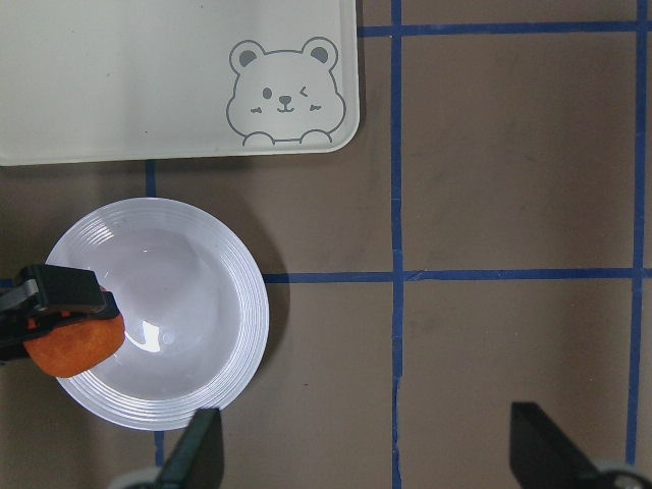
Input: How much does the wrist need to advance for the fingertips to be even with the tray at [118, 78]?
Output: 31.4 centimeters
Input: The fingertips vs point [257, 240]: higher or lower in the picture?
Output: Lower
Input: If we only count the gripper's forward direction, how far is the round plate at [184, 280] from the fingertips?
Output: 30.5 centimeters
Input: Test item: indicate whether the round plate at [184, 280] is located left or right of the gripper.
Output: Left
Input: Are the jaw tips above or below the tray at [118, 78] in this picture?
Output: Below
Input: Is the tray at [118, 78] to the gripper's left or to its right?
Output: Left
